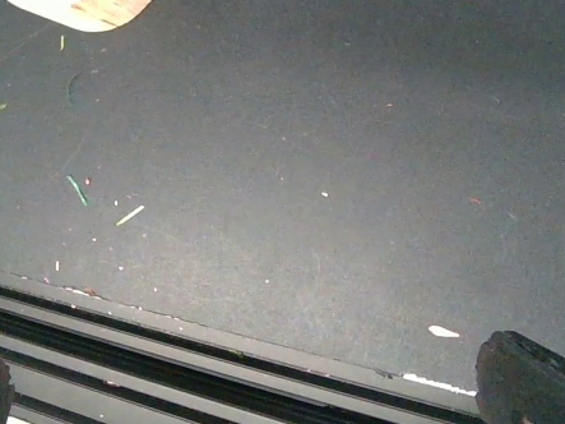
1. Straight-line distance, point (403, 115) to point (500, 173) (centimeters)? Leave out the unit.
5.6
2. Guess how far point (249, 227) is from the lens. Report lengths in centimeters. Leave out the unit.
29.3
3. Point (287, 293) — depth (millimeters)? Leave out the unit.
294
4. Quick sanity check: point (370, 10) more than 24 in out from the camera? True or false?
False
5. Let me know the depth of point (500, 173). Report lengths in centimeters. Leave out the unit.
26.4
